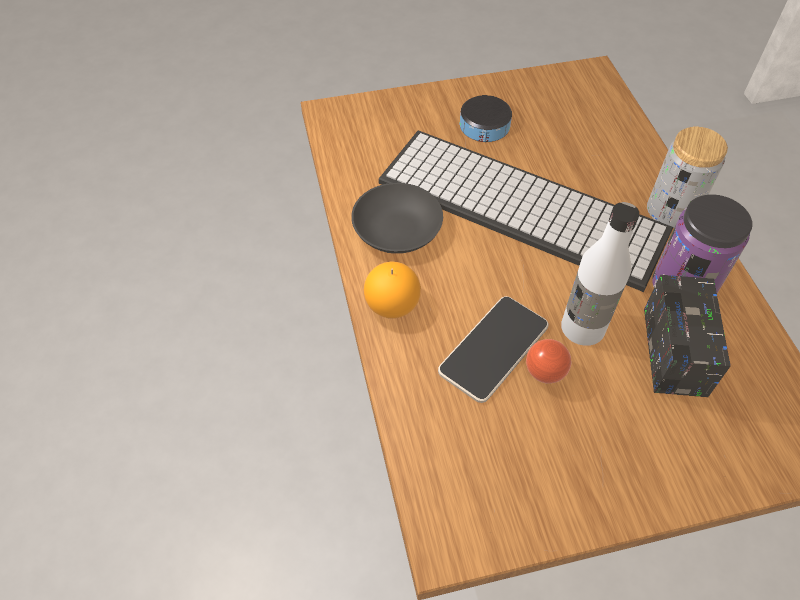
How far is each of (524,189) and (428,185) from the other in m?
0.148

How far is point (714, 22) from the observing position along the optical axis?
254.1cm

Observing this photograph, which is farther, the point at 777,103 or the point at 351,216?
the point at 777,103

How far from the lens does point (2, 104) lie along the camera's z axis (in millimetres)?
2285

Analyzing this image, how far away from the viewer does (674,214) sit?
3.526 ft

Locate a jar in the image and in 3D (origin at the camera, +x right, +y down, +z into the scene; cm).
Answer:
(706, 240), at (38.0, -7.4, 90.6)

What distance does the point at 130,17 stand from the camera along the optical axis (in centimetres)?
255.5

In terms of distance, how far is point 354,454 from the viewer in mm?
1605

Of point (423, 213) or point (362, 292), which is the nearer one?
point (362, 292)

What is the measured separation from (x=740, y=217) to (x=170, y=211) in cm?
153.9

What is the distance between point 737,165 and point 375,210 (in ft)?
4.803

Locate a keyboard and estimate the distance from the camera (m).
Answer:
(520,203), 1.115 m

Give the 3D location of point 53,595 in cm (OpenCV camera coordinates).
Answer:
(-67.9, 57.9, 143.2)

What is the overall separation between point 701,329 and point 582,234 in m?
0.243

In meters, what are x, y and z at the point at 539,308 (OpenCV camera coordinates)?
(0.194, 0.012, 1.018)

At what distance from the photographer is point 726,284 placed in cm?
104.3

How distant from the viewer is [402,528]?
84.0cm

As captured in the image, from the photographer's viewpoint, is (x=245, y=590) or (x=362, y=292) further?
(x=245, y=590)

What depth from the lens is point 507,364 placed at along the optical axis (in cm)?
95.6
